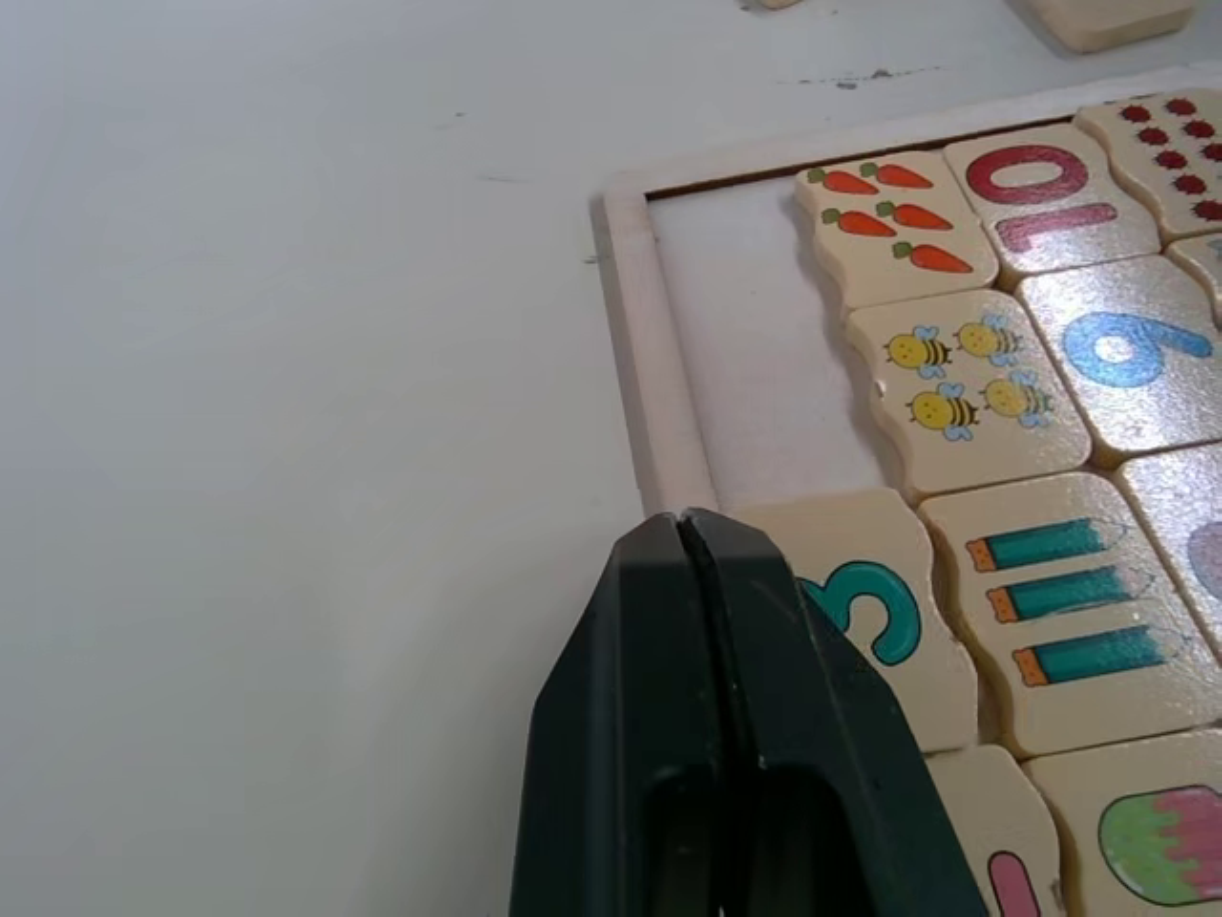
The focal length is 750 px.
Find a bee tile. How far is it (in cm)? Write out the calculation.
Position in the image: (965, 381)
Edges: (874, 418), (1051, 364)
Size in the image = √((1051 - 874)² + (418 - 364)²) = 185 px
Actual size ≈ 3.0 cm
Depth = focal length · actual size / size in the image = 750 · 3.0 / 185 = 12.2 cm
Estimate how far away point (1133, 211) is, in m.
0.132
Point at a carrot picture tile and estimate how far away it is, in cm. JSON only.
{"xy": [888, 220], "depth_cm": 13.8}
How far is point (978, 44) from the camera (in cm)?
16.9
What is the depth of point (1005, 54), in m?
0.167
